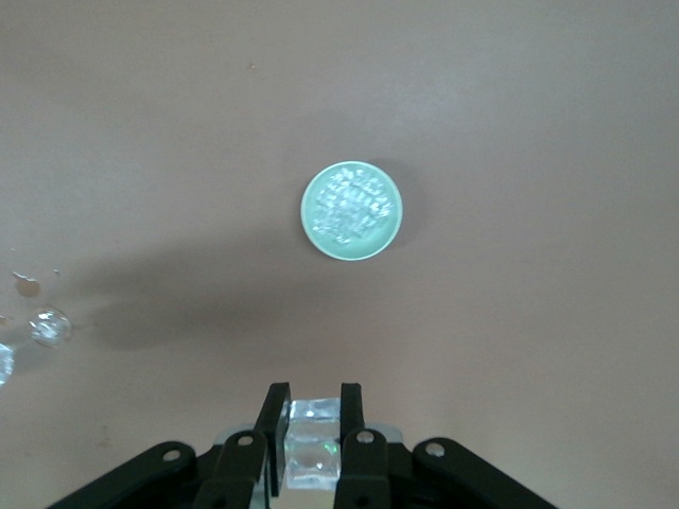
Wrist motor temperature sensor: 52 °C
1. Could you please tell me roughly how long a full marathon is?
A full marathon is about 42.2 kilometres long.
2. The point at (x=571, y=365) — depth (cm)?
The camera is 64.1 cm from the point at (x=571, y=365).
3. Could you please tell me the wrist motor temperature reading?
52 °C
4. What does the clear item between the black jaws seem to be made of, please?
It seems to be made of ice or a clear, ice-like material.
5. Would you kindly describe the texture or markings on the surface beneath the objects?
The surface is smooth and plain, with a slight sheen and a few wet drops on the left.
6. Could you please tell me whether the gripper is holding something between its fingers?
Yes, the gripper is holding something between its fingers.
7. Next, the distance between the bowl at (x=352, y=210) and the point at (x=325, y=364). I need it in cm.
Close to 25.8 cm.
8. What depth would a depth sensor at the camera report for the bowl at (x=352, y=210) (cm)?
I'd say 57.4 cm.
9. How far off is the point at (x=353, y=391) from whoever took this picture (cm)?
It's roughly 15.0 cm from the lens.
